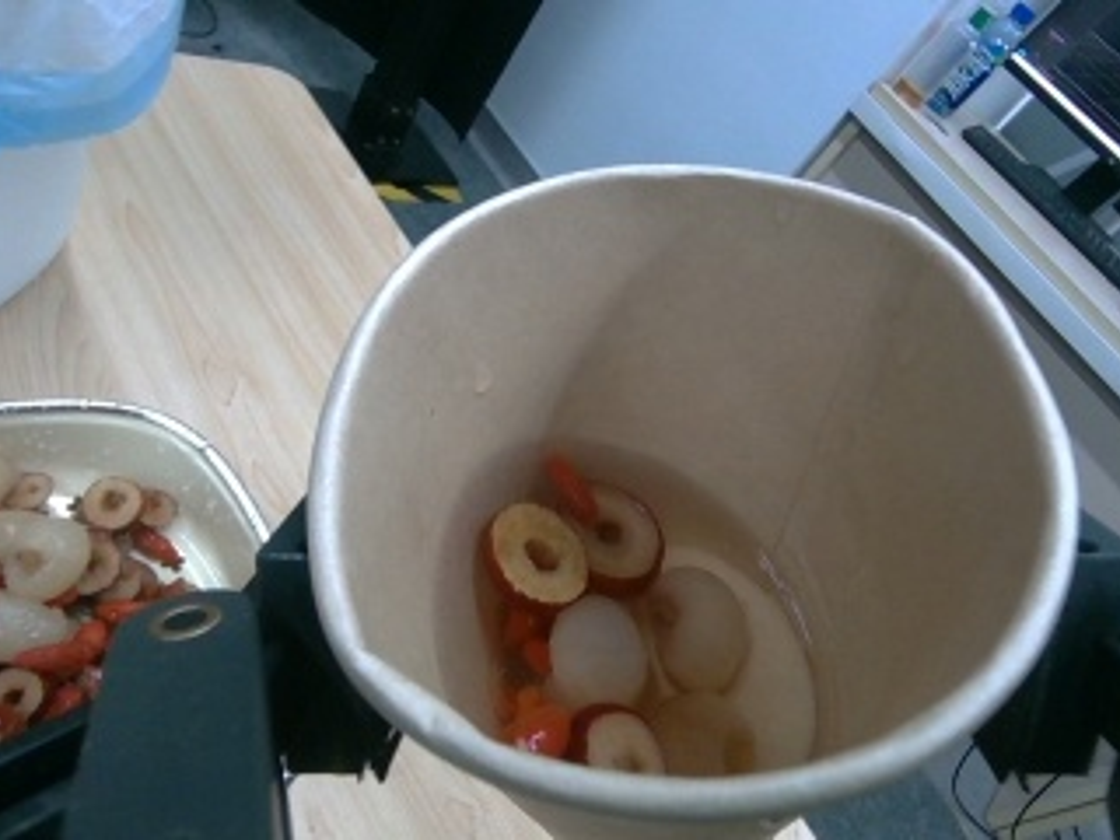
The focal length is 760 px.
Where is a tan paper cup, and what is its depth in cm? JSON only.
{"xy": [719, 323], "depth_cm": 11.5}
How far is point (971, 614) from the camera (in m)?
0.076
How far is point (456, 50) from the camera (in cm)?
155.7
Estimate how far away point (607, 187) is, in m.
0.096
